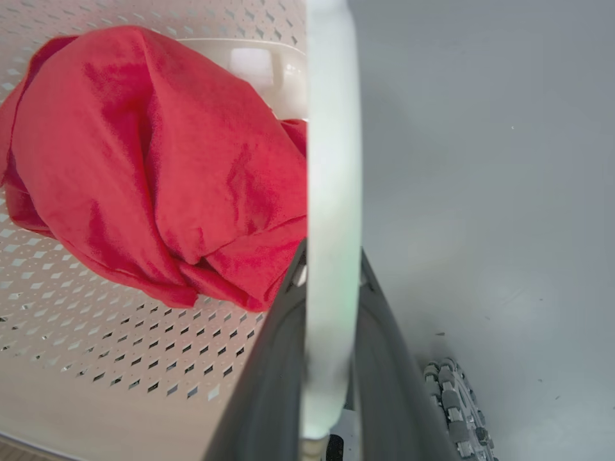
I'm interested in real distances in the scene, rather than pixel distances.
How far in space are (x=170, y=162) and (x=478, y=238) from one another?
0.395 m

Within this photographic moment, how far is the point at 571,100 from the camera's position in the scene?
354mm

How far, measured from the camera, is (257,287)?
0.226 meters

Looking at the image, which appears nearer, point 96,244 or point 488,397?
point 96,244

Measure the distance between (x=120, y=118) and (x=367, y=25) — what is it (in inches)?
13.39

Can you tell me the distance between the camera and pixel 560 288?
1.330ft

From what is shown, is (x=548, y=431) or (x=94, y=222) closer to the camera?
(x=94, y=222)

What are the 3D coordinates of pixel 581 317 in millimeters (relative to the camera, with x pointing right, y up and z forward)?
(374, -120, 405)

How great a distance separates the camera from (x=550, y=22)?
0.341 metres

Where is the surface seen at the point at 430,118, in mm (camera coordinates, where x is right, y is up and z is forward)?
(163, 149, 409)

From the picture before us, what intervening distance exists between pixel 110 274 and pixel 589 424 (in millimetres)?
648

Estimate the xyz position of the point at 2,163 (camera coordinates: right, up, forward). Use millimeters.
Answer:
(-239, 53, 250)

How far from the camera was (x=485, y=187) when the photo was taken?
407 millimetres

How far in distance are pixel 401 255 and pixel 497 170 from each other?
0.170 metres

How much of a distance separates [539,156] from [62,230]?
495 mm

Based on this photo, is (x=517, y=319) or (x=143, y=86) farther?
(x=517, y=319)

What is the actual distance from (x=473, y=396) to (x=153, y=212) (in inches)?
19.92

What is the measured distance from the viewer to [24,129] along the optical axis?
0.755 ft

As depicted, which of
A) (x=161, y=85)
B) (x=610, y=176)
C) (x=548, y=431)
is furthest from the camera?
(x=548, y=431)

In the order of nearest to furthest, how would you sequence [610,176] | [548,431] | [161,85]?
[161,85], [610,176], [548,431]

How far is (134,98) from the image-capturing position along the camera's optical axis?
20.8cm

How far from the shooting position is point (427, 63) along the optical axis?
393 mm

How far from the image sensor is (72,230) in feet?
0.724
